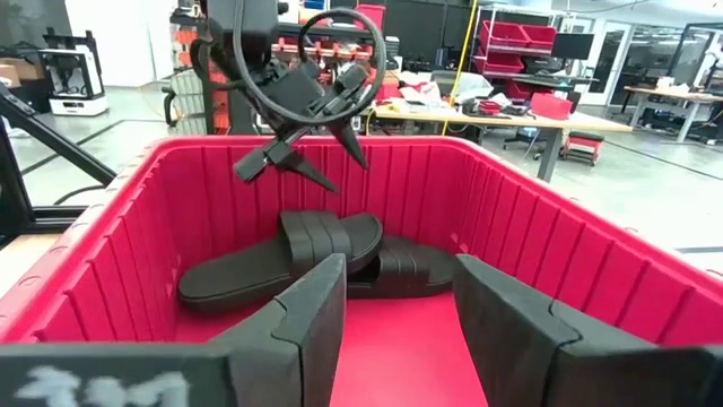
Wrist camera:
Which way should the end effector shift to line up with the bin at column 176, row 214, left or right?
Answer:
Left.
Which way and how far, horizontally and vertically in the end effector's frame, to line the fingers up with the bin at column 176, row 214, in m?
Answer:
0.24 meters to the left, then 0.11 meters down.
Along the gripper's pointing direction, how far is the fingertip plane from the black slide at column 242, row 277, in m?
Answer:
Approximately 0.29 meters.
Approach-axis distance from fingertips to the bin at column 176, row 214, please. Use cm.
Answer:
Approximately 31 centimeters.
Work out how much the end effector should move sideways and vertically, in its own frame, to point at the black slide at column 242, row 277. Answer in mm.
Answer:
160 millimeters to the left, then 185 millimeters down.
